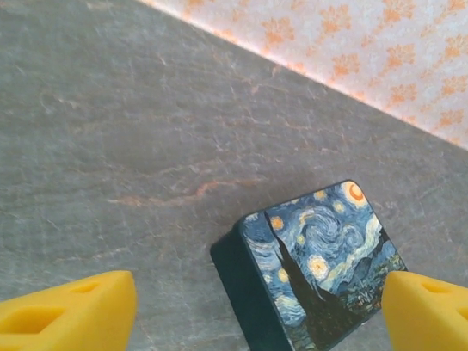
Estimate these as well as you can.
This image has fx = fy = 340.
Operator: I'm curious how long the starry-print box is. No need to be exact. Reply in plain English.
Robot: At full length, the starry-print box measures close to 183 millimeters.
